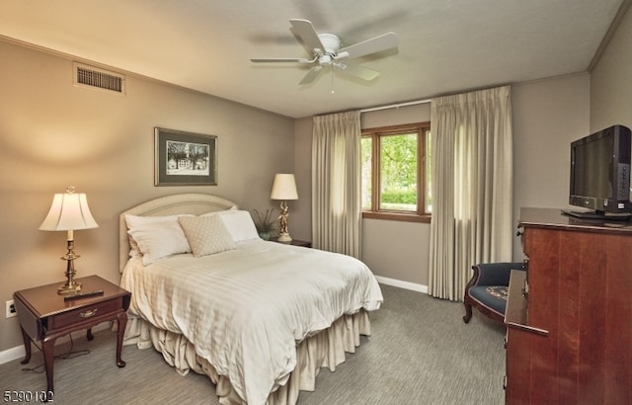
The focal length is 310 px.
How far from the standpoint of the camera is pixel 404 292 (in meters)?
4.09

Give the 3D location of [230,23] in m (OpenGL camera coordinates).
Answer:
(-0.60, 1.25, -2.13)

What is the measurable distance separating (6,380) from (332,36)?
3437 mm

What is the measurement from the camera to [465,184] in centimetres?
366

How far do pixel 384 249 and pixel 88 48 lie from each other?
397cm

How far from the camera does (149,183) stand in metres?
3.35

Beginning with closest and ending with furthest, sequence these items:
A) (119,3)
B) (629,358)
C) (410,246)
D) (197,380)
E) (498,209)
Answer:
(629,358) → (119,3) → (197,380) → (498,209) → (410,246)

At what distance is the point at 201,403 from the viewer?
2002 millimetres

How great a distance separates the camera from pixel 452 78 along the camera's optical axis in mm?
3209

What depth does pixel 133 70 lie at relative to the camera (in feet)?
9.93

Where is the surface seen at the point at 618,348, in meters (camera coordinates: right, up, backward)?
(1.14, -0.55, -1.15)

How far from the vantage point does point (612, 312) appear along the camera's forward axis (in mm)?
1153

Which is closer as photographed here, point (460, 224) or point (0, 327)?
point (0, 327)

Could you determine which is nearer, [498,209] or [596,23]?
[596,23]

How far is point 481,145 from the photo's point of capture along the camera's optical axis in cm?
352

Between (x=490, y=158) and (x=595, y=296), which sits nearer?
(x=595, y=296)

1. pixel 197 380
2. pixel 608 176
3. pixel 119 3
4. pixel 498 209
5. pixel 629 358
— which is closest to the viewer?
pixel 629 358

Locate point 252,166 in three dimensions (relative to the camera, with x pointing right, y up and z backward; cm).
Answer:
(-94, 53, -450)

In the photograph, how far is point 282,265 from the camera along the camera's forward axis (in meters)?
2.58

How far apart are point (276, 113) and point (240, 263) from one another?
290cm

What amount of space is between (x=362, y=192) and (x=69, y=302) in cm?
361

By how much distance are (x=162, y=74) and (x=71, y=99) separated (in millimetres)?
824

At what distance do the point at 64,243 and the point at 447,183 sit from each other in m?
4.08
